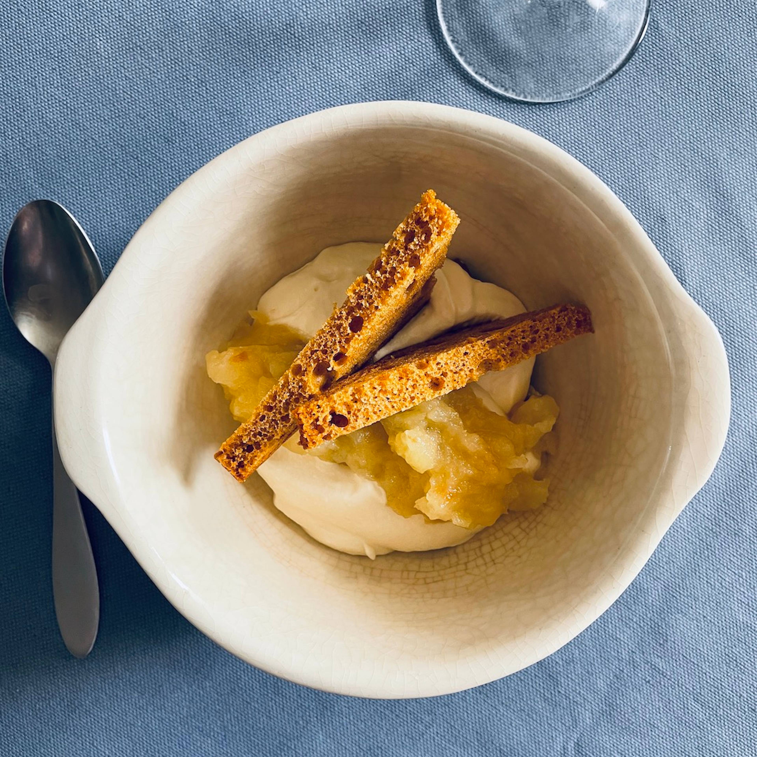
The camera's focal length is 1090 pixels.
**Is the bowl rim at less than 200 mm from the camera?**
Nope.

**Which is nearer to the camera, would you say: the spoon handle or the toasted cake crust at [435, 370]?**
The toasted cake crust.

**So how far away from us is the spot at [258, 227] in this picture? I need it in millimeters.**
334 mm.

